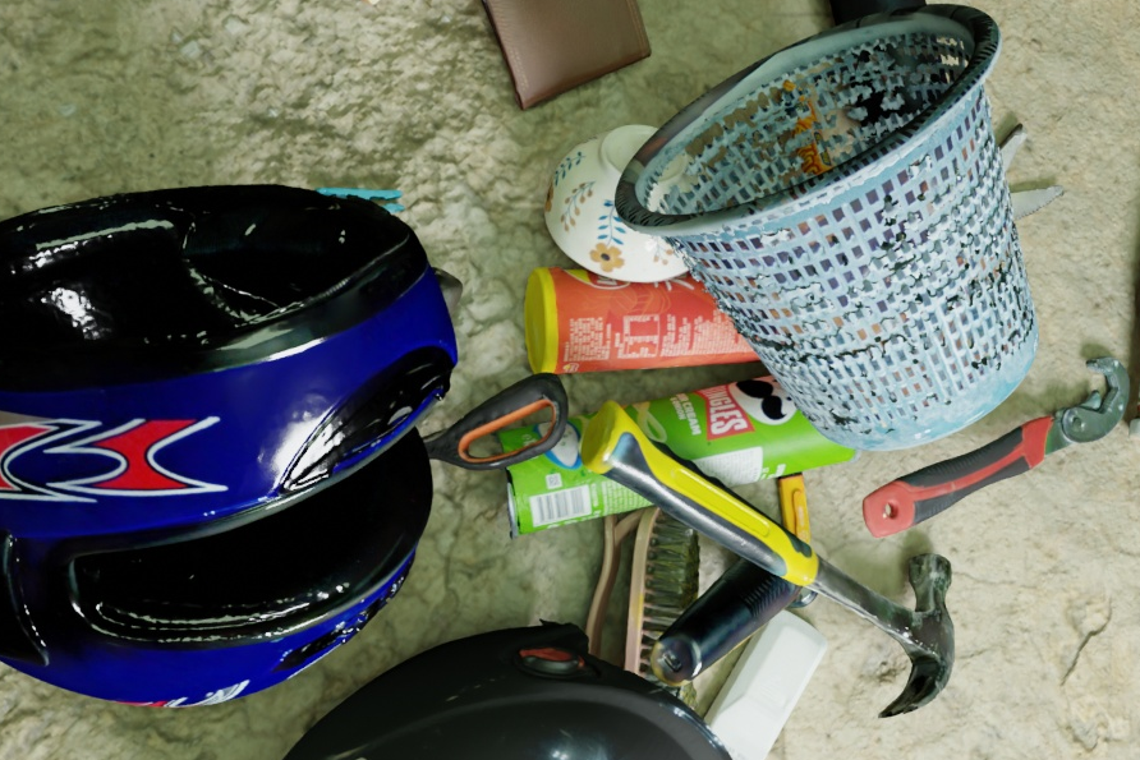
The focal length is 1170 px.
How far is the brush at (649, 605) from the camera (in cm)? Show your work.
Opposite edges: (658, 509), (630, 671)
True size parallel to the image plane: about 10.8 cm
Size in the image = sqrt((658 - 630)^2 + (671 - 509)^2) = 164 px
Distance from the camera = focal length * true size / size in the image = 1170 * 10.8 / 164 = 77.0 cm
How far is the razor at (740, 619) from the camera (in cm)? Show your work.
Opposite edges: (651, 670), (784, 579)
True size parallel to the image plane: about 10.3 cm
Size in the image = sqrt((784 - 651)^2 + (670 - 579)^2) = 161 px
Distance from the camera = focal length * true size / size in the image = 1170 * 10.3 / 161 = 74.9 cm
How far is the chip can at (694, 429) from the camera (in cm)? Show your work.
Opposite edges: (509, 529), (856, 452)
True size parallel to the image plane: about 23.2 cm
Size in the image = sqrt((856 - 509)^2 + (529 - 452)^2) = 355 px
Distance from the camera = focal length * true size / size in the image = 1170 * 23.2 / 355 = 76.5 cm
